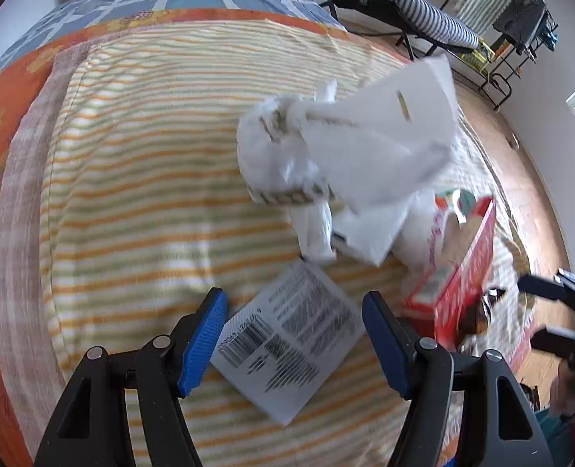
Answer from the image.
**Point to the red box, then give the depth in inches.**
(466, 274), 4.4 inches

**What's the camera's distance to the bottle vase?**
The camera can't see the bottle vase from here.

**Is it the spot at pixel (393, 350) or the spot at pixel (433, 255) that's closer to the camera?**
the spot at pixel (393, 350)

